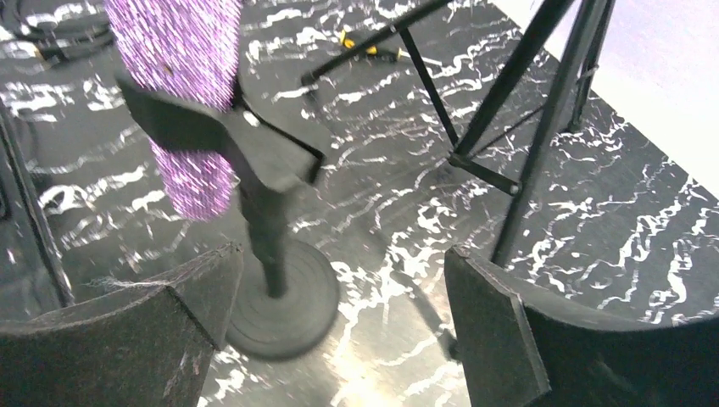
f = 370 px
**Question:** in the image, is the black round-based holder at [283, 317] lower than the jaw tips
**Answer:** Yes.

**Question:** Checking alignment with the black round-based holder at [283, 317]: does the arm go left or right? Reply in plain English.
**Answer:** Left, no doubt.

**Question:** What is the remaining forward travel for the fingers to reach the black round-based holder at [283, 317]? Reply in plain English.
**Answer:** It's 5.2 cm.

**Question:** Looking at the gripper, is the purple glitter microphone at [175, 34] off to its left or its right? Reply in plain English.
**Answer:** Left, I think.

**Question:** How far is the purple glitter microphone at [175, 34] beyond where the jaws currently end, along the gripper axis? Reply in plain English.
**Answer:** Around 3.3 cm forward.

